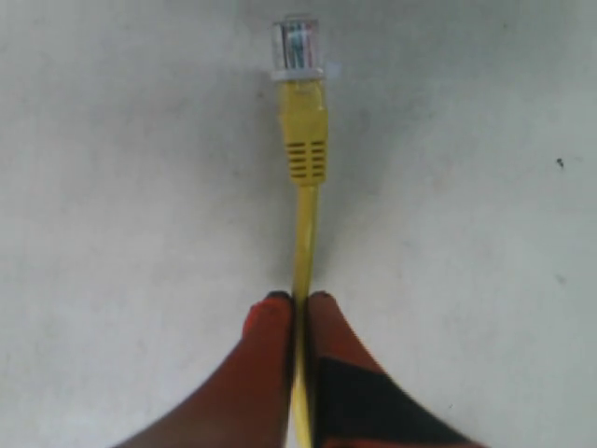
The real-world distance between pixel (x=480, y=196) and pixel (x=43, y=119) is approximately 135 mm.
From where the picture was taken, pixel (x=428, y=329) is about 151 mm away.
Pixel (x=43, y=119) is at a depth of 129 mm.
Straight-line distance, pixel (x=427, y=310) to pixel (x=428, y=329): 6 mm.
